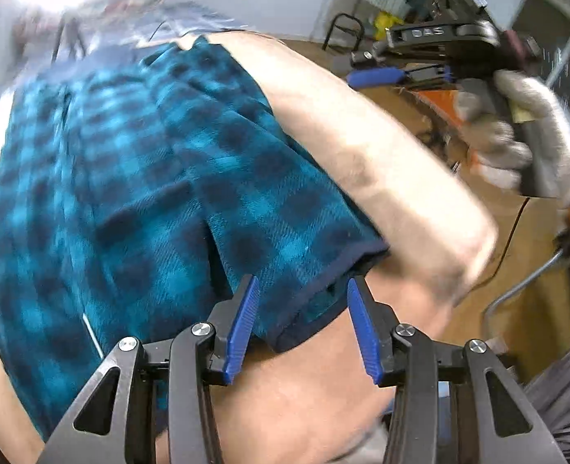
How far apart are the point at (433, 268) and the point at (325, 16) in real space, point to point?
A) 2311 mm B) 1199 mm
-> A)
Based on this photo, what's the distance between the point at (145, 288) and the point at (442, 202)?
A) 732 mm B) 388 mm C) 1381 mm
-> B)
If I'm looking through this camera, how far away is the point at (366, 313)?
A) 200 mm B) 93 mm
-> B)
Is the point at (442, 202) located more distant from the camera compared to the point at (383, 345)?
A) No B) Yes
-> B)
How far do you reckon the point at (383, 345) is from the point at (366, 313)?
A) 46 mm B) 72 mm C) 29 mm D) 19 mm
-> D)
